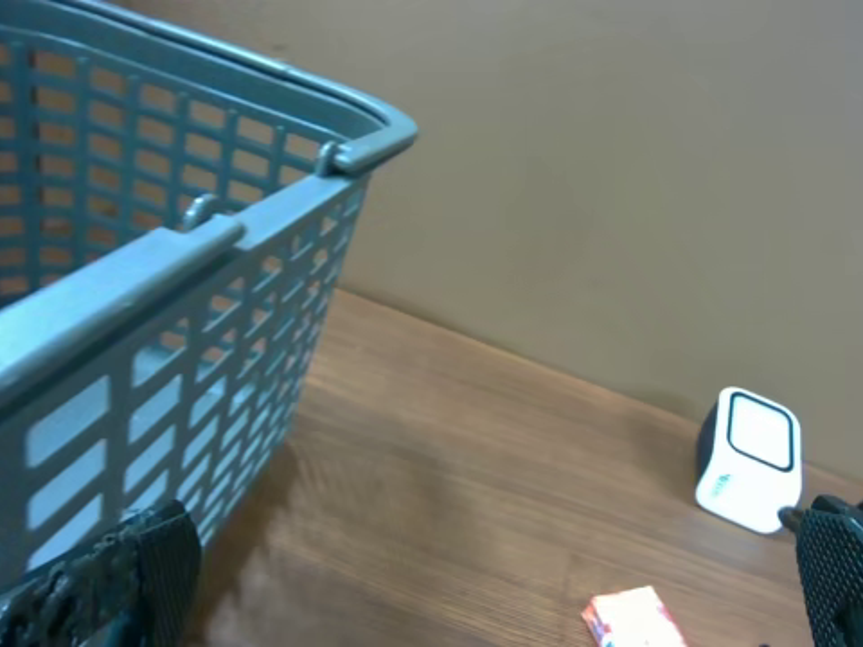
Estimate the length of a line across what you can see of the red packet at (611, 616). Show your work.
Actual span ≈ 6.2 cm
Edges: (581, 616), (669, 616)
Span in pixels = 669 − 581 = 88 px
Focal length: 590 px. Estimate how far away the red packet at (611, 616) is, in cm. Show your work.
Distance = focal length × actual span / span in pixels = 590 × 6.2 / 88 = 41.6 cm
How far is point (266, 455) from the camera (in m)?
0.396
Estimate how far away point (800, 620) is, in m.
0.492
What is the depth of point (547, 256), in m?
0.672
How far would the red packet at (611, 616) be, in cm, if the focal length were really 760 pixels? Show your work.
Distance = focal length × actual span / span in pixels = 760 × 6.2 / 88 = 53.5 cm
